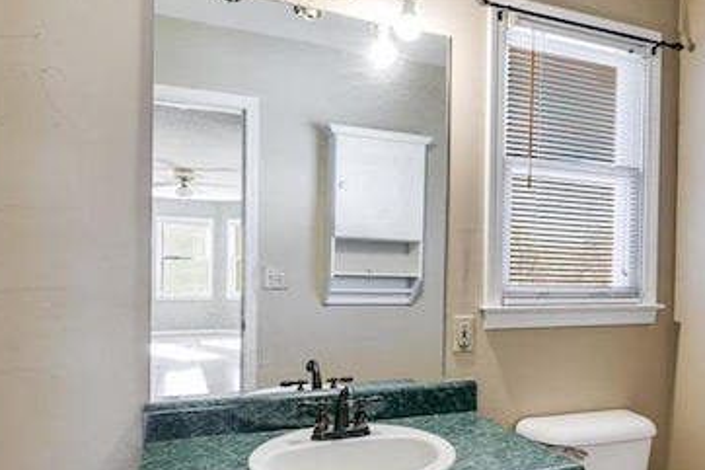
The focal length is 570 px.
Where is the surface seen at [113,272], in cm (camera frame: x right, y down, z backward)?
(-59, 10, -155)

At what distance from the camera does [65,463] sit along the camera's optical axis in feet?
4.88

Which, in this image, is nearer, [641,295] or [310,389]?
[310,389]

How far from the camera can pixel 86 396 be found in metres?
1.51

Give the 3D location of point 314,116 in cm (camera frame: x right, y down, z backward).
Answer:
(-10, -34, -172)

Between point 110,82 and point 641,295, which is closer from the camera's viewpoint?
point 110,82

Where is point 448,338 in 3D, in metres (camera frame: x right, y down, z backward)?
(0.31, 0.33, -1.78)

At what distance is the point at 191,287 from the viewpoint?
1590 millimetres

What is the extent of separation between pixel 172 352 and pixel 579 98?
158 cm

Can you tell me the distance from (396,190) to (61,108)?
88 cm

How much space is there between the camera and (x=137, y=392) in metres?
1.54

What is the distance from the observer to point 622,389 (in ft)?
6.44

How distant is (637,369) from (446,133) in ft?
3.76

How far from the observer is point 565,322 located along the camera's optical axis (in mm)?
1895

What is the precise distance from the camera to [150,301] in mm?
1570

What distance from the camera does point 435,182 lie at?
1801 mm

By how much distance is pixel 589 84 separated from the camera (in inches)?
79.4

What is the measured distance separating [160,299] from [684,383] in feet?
6.03

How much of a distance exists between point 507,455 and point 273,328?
28.8 inches

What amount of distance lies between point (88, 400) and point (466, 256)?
112 cm

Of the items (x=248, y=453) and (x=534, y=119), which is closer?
(x=248, y=453)
